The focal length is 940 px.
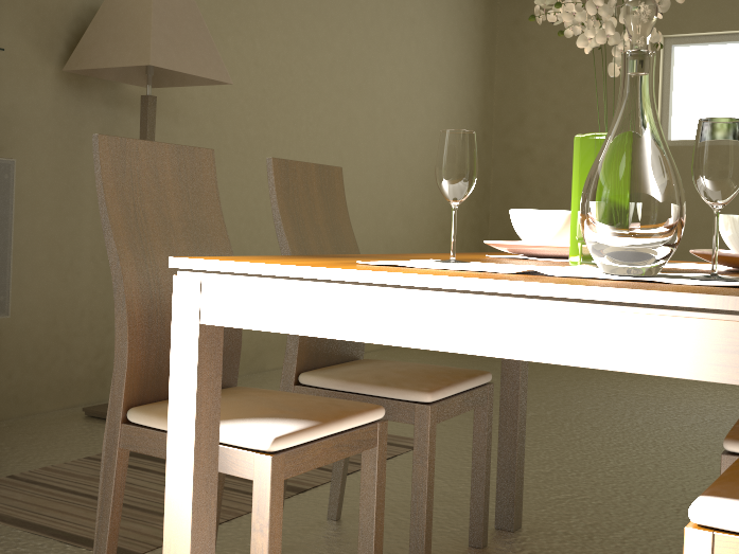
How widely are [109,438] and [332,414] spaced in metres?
0.45

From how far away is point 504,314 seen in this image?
1227 millimetres

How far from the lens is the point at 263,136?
5.18 metres

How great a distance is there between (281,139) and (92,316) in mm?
1611

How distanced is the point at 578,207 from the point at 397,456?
1.98m

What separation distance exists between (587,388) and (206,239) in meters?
3.47

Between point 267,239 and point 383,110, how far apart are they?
1478mm

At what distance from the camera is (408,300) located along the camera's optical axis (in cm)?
130

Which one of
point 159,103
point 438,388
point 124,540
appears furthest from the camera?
point 159,103

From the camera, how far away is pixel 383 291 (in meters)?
1.33

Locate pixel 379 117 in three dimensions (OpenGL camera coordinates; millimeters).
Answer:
(64, 1062, -6194)

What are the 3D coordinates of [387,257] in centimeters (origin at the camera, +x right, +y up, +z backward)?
(4, 4, -186)

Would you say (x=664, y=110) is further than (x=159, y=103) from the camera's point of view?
Yes

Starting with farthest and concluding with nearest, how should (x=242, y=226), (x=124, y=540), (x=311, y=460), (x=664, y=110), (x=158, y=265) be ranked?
(x=664, y=110)
(x=242, y=226)
(x=124, y=540)
(x=158, y=265)
(x=311, y=460)

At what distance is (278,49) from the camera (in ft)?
17.2

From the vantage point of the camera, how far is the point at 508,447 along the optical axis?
268 cm

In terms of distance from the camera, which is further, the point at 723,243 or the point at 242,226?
the point at 723,243

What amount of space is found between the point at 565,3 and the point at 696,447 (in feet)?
8.57

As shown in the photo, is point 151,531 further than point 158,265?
Yes

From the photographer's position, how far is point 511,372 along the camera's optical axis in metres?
2.67

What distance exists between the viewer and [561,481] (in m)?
3.23

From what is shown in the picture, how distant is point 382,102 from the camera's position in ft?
20.4

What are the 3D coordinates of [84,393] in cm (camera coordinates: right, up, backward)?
(-126, -51, -423)
